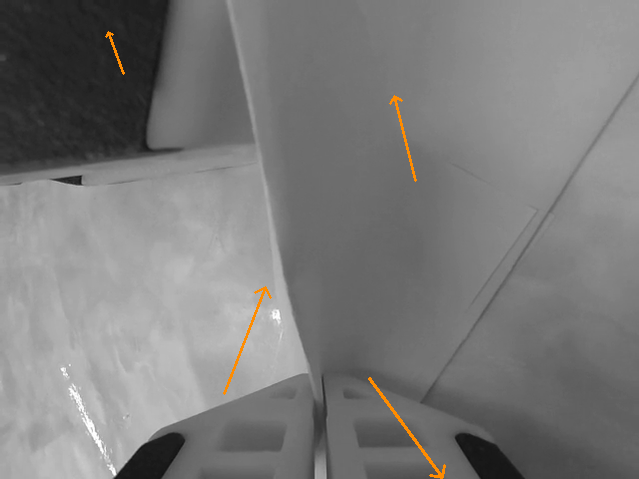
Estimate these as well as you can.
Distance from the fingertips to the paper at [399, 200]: 4.9 centimetres.
